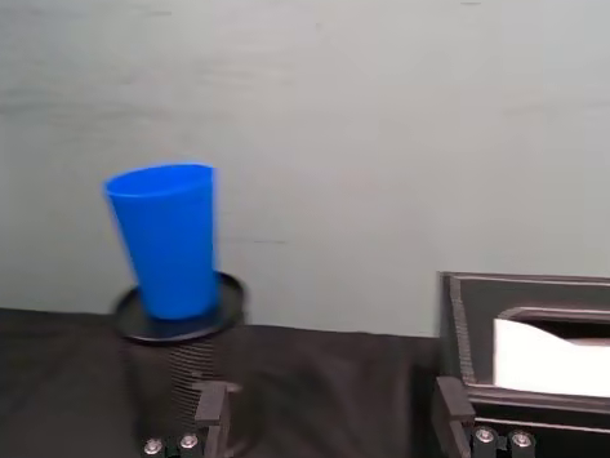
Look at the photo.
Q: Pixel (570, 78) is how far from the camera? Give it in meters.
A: 0.613 m
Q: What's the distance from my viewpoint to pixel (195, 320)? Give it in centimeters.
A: 29.9 cm
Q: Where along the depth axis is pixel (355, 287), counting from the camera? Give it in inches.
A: 30.4 in
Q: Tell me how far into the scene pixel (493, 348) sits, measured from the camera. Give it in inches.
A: 10.4 in
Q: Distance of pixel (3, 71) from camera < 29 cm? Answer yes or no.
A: no
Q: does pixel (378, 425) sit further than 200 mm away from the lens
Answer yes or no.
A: yes
